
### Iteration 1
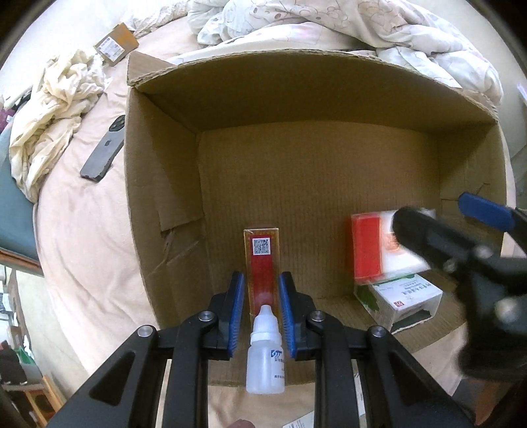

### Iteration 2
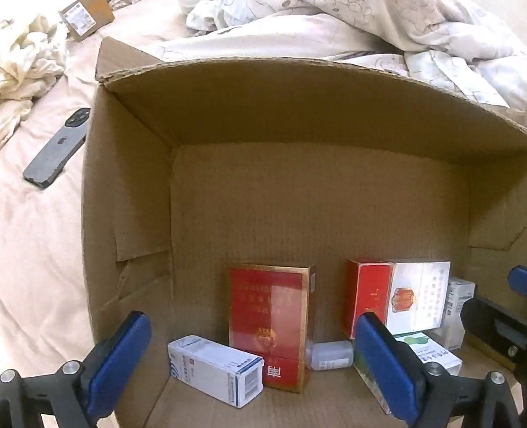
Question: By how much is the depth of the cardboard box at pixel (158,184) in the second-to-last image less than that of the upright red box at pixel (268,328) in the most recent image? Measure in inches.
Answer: 1.4

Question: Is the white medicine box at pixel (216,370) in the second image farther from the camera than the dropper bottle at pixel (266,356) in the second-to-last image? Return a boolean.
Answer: True

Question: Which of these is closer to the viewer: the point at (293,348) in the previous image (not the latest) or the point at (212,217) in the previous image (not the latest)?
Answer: point at (293,348) in the previous image (not the latest)

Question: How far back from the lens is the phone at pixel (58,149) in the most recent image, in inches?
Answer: 10.5

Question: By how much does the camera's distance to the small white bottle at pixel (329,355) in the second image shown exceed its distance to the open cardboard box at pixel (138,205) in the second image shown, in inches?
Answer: 1.2

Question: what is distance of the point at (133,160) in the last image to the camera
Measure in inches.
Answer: 4.6

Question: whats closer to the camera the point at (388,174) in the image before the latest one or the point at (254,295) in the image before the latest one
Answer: point at (254,295) in the image before the latest one

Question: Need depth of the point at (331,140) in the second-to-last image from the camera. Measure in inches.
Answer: 6.3

